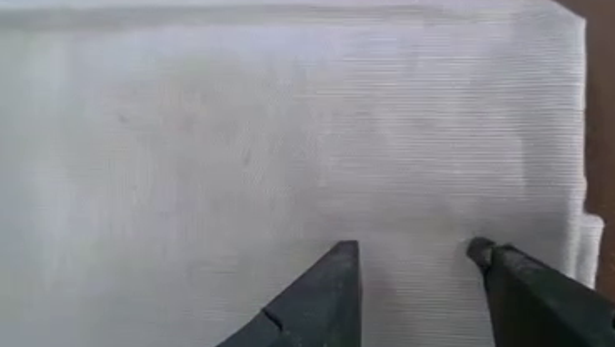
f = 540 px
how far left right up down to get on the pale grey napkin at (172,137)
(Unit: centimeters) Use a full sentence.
The horizontal and vertical correction to target the pale grey napkin at (172,137) is 6.0 centimeters left and 1.8 centimeters up.
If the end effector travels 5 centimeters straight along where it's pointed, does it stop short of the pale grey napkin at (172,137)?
No
